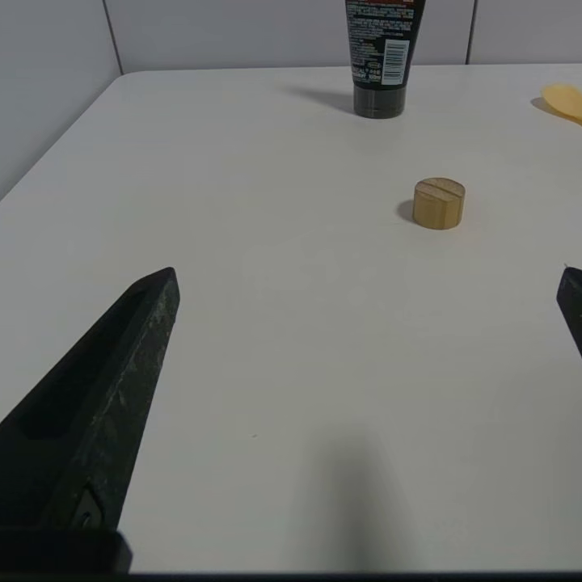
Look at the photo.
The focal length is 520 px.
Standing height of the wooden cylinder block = 0.9 inches
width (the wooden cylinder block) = 1.2 inches
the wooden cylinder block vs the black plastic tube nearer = the wooden cylinder block
